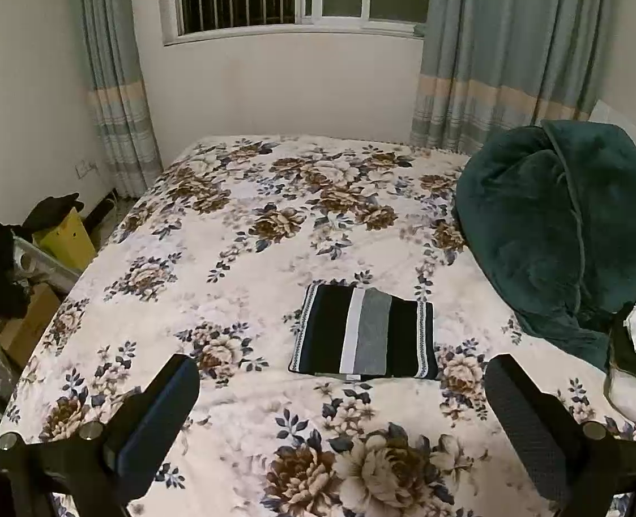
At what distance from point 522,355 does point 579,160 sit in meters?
0.692

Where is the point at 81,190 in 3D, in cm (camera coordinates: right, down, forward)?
(-146.8, -39.7, 178.3)

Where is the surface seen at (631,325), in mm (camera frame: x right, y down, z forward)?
(874, 202, 680)

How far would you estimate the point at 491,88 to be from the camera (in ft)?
4.681

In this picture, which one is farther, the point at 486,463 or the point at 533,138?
the point at 533,138

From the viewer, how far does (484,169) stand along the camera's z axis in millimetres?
1033

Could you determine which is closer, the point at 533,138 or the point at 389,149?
the point at 533,138

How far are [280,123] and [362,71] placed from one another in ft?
1.801

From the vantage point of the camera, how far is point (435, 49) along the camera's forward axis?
4.452ft

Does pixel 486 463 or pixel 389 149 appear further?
pixel 389 149

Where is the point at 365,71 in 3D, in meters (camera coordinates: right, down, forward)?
(0.228, -0.948, 1.591)

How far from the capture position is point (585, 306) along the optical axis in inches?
31.79

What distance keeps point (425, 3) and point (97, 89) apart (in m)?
1.925

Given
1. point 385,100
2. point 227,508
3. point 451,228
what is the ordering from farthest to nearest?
point 385,100
point 451,228
point 227,508

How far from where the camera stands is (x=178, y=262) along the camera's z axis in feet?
3.404

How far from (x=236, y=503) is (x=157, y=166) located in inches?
80.56

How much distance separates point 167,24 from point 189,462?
212.0 cm

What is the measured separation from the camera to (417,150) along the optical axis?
1525 millimetres

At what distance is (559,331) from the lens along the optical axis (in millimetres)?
810

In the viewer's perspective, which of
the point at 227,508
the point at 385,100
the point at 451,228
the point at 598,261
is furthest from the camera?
the point at 385,100

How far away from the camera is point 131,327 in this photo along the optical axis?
855 mm

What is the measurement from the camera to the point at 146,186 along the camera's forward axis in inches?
82.83

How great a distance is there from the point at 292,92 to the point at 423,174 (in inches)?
34.24
